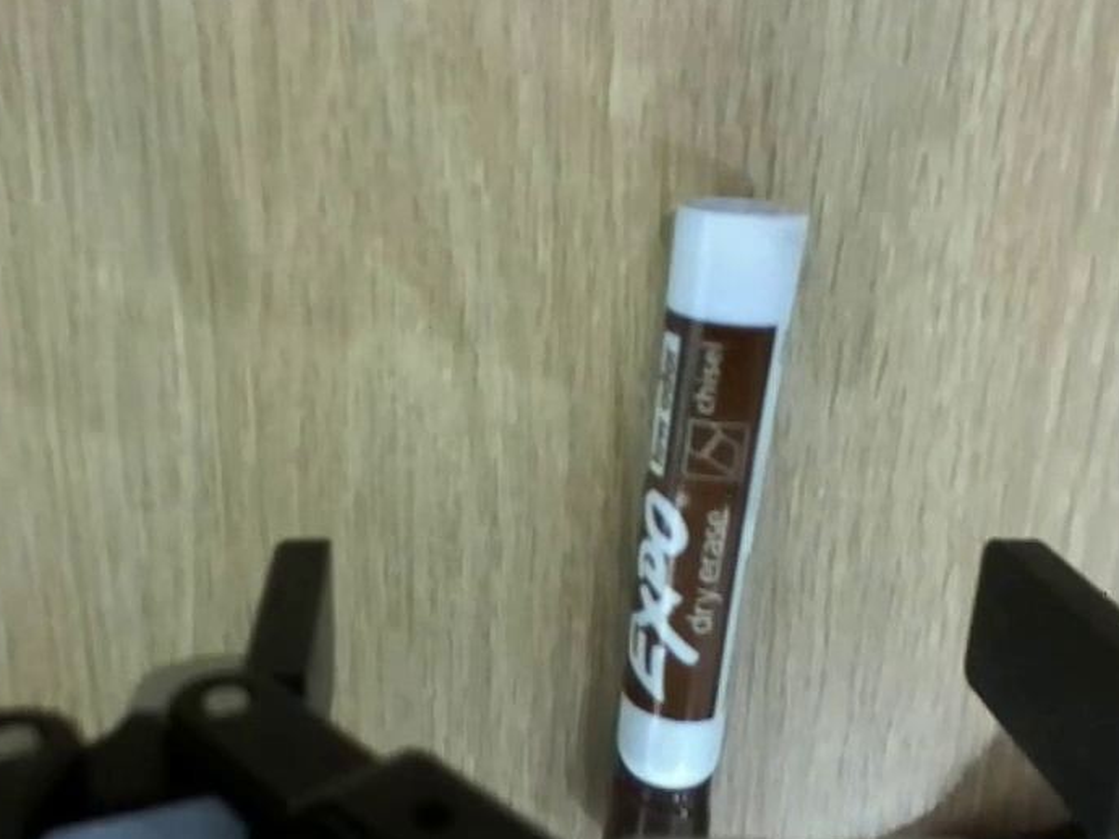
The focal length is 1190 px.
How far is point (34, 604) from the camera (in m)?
0.201
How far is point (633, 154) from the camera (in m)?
0.170
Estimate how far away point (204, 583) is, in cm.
19.8
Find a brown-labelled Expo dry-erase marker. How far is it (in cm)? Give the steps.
Pixel: (713, 511)
Edge pixels: (639, 517), (750, 531)
Span in pixels = √((750 - 639)² + (531 - 517)²) = 112 px
Real span ≈ 1.6 cm
Distance from the camera = focal length × real span / span in pixels = 1190 × 1.6 / 112 = 17.0 cm
